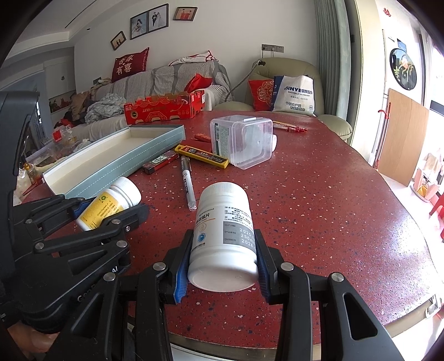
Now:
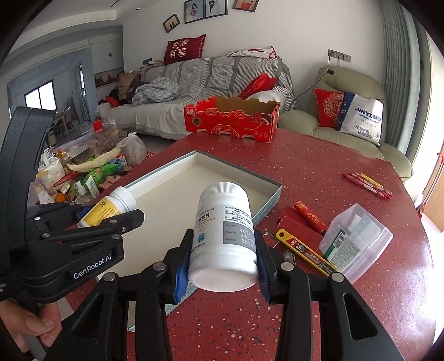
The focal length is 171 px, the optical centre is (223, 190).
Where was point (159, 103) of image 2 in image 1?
[109, 118]
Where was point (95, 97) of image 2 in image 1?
[51, 122]
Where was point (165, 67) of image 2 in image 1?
[113, 84]
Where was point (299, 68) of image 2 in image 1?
[236, 66]
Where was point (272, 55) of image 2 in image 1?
[208, 58]
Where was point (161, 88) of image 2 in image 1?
[110, 104]
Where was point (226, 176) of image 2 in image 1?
[151, 137]
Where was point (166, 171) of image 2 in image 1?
[107, 141]
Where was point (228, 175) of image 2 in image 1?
[152, 135]
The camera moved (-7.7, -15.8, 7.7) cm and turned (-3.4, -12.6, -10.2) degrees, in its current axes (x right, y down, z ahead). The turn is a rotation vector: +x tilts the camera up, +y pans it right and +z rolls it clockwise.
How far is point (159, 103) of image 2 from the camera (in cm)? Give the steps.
In image 1: (109, 118)
Lens distortion: too large to triangulate
Depth ≈ 154.9 cm
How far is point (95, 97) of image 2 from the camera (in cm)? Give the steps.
In image 1: (51, 122)
Lens distortion: too large to triangulate
Depth ≈ 295.0 cm
